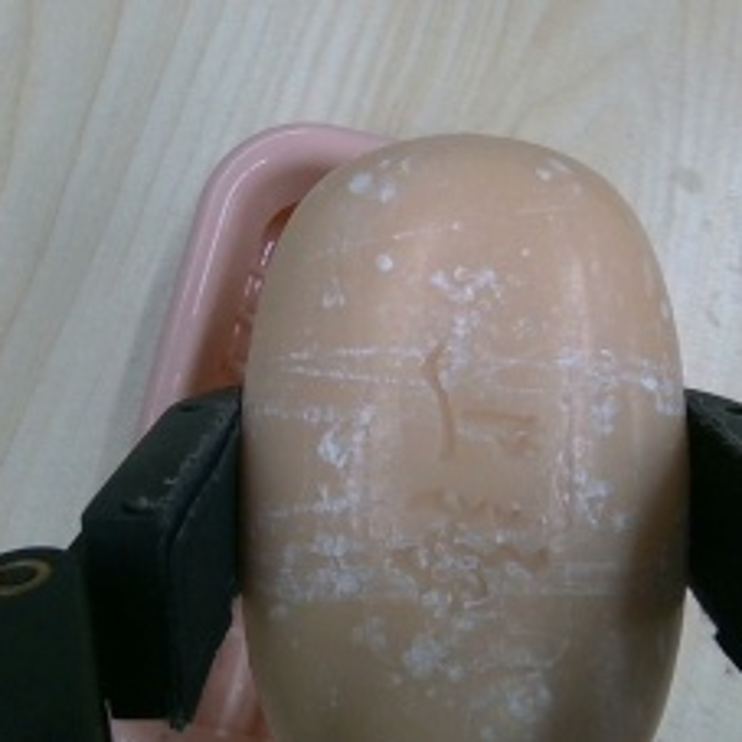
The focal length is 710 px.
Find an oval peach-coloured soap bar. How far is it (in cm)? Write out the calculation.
Location: (465, 420)
Endpoints: (246, 459), (684, 459)
Apparent size = 684 − 246 = 438 px
True size ≈ 5.1 cm
Depth = focal length × true size ÷ apparent size = 710 × 5.1 ÷ 438 = 8.3 cm
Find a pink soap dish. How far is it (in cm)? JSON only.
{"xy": [272, 168], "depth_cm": 13.2}
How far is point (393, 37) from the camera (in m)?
0.17
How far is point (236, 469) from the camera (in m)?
0.09
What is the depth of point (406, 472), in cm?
7.5
